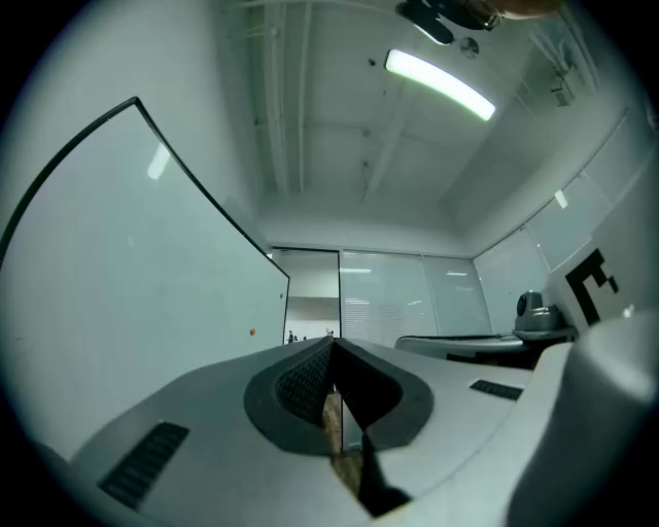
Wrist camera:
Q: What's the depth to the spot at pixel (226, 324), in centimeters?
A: The depth is 48.3 cm.
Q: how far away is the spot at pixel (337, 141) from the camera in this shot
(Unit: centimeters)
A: It's 179.8 cm away.
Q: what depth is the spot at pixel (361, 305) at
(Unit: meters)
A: Somewhere near 1.765 m.
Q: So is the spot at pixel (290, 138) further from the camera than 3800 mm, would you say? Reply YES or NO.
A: NO
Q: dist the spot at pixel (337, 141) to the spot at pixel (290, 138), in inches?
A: Approximately 24.3 in.
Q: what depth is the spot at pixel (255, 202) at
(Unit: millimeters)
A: The depth is 1908 mm.
